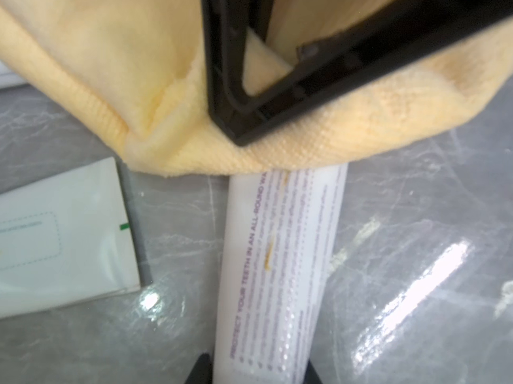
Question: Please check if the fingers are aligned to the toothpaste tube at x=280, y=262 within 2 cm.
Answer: No

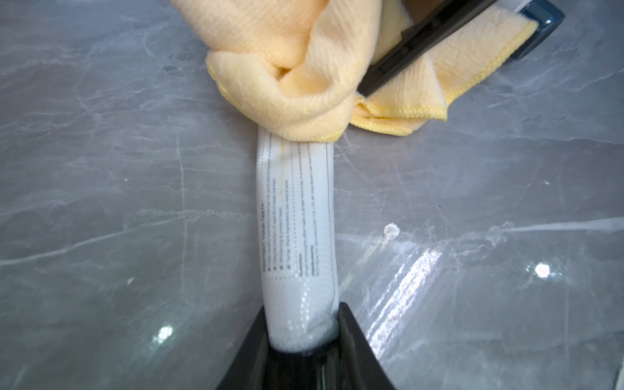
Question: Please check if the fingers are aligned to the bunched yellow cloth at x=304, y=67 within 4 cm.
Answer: No

